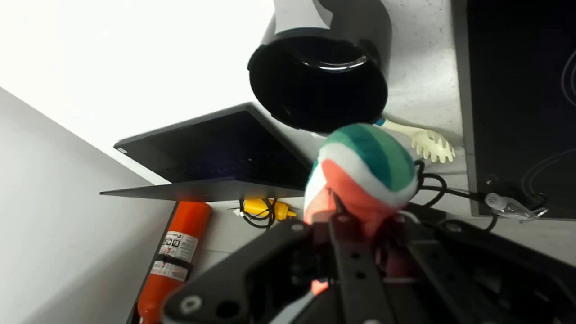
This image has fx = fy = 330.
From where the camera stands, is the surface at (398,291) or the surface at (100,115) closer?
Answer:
surface at (398,291)
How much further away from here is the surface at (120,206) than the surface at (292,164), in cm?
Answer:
28.5
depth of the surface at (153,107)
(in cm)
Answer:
51.1
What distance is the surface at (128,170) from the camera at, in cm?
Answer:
82.2
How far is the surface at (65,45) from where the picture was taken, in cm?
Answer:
43.0
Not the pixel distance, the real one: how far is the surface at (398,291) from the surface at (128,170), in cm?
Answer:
84.8
